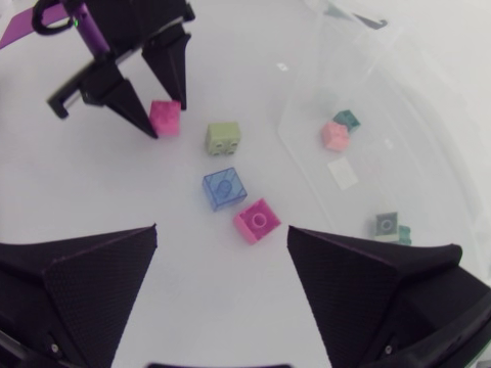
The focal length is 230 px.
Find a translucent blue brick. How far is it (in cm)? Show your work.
Location: (224, 188)
Edge pixels: (217, 172), (231, 205)
Apparent size = sqrt((231 - 217)^2 + (205 - 172)^2) = 36 px
Real size ≈ 3.4 cm
Distance = focal length * real size / apparent size = 230 * 3.4 / 36 = 21.7 cm
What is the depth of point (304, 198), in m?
0.250
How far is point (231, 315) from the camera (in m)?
0.181
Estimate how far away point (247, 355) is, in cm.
16.4
